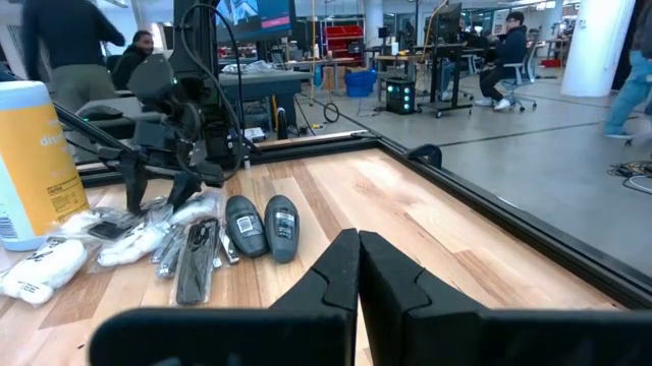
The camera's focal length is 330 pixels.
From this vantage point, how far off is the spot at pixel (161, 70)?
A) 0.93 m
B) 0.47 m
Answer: B)
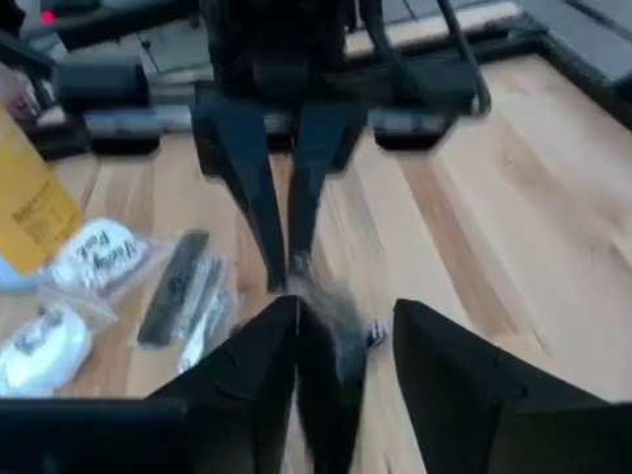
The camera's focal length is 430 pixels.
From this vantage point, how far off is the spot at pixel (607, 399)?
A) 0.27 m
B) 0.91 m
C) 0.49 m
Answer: A)
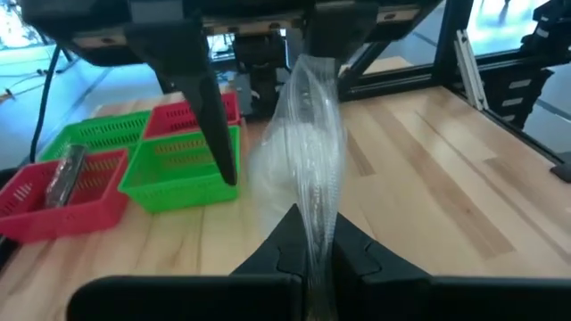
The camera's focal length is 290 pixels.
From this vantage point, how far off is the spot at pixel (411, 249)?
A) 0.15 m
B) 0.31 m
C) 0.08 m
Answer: B)
